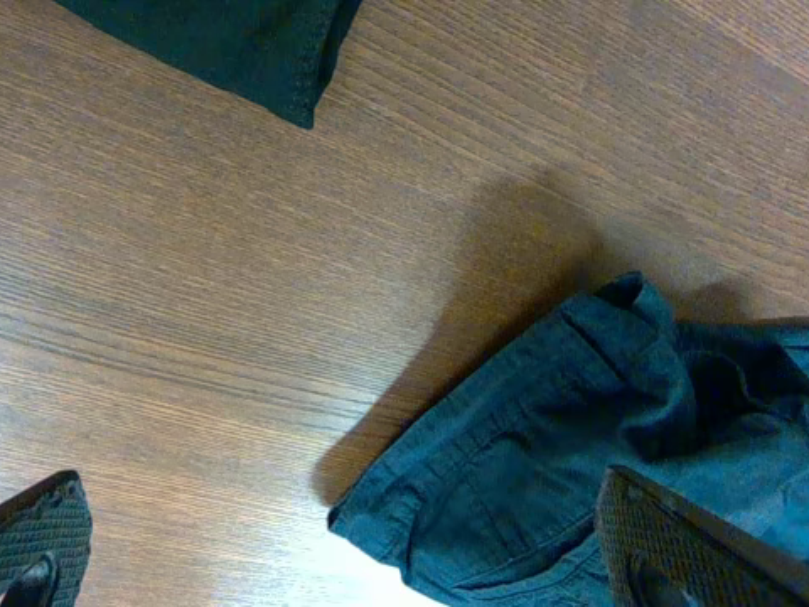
Q: Can you see if the navy cloth seen at <737, 410> is left of the fingertips?
A: no
Q: How far forward of the tool tip is the navy cloth seen at <737, 410>, along the tool axis?
A: 17.7 cm more.
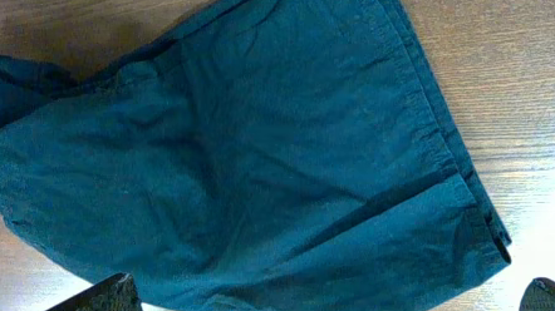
Q: Can you see if the navy cloth seen at <246, 172> is left of the fingertips?
A: yes
Q: How far forward of the tool tip is the navy cloth seen at <246, 172>, along the tool axis?
A: 25.6 cm more.
